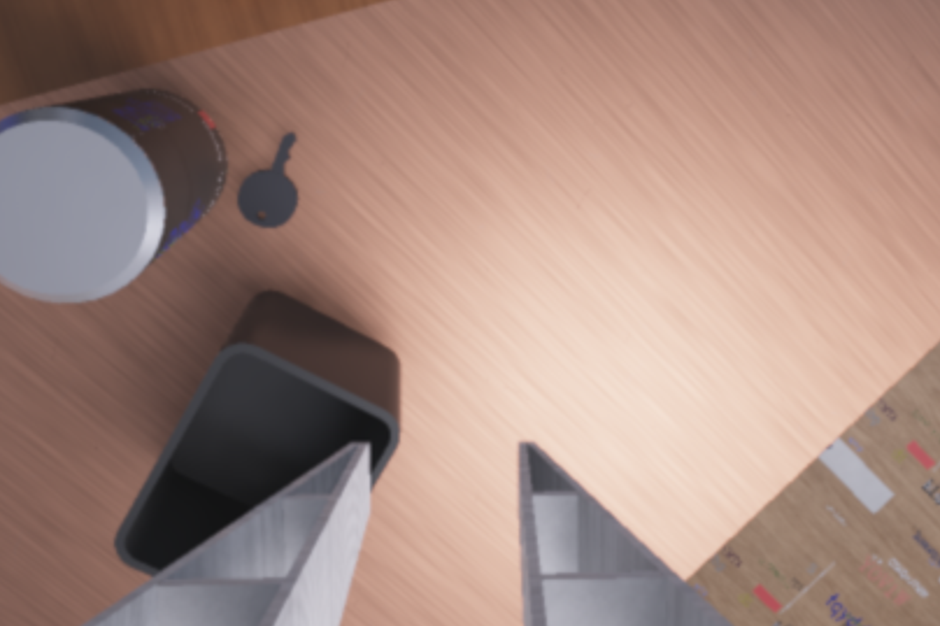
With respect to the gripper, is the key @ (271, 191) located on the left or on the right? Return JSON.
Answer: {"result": "left"}
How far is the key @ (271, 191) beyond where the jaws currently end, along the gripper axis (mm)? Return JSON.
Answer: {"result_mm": 267}
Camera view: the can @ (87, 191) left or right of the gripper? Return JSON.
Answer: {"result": "left"}
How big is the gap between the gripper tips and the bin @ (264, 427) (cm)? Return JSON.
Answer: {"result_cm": 30.8}
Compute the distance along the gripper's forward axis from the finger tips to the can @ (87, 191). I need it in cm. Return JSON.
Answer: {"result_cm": 14.4}
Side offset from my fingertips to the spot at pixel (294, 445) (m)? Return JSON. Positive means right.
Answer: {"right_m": -0.091}
